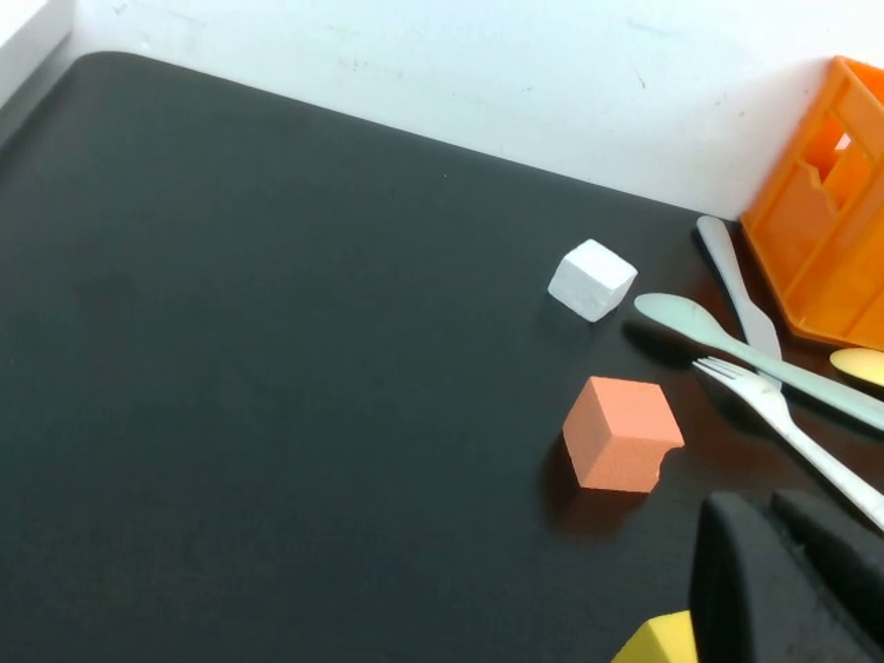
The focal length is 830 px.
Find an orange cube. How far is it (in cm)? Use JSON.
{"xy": [622, 428], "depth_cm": 36.1}
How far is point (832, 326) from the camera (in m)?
0.531
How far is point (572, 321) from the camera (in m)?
0.481
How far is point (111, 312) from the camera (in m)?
0.381
